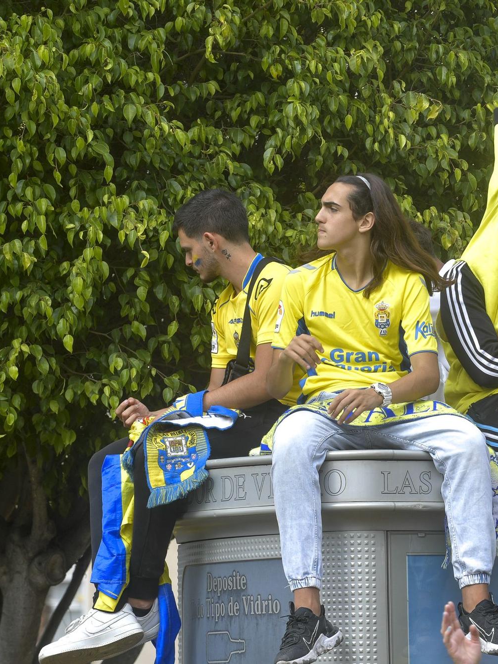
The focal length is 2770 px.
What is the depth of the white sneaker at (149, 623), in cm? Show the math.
Edges: (156, 598), (140, 642)
Physical span across the line of sight ≈ 18.0 cm
Span in pixels = sqrt((156 - 140)^2 + (642 - 598)^2) = 47 px
Distance from the camera = focal length * physical span / span in pixels = 2770 * 18.0 / 47 = 1060.9 cm
